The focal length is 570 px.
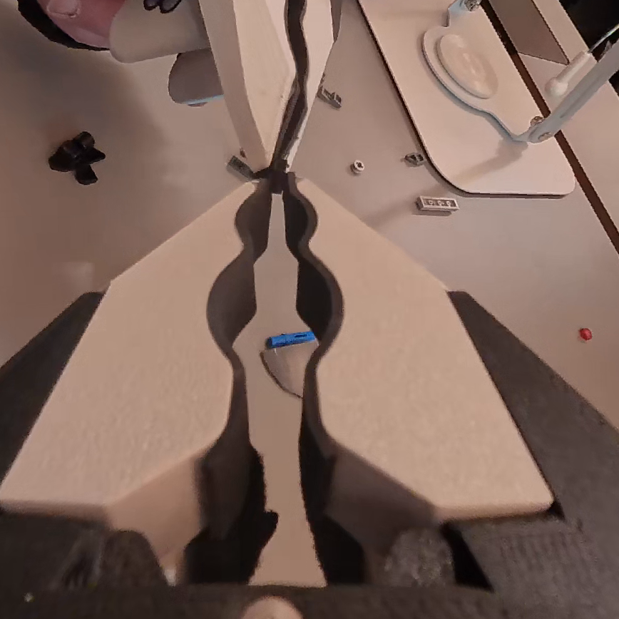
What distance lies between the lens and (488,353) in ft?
0.285

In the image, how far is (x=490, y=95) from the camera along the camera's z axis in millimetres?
438

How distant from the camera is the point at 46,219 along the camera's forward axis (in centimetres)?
22.3

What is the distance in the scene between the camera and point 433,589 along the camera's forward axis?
57 millimetres

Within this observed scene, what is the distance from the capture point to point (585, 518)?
6.8 centimetres

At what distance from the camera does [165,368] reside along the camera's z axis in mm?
81

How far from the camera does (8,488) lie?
0.066 metres

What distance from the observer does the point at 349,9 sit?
0.404m
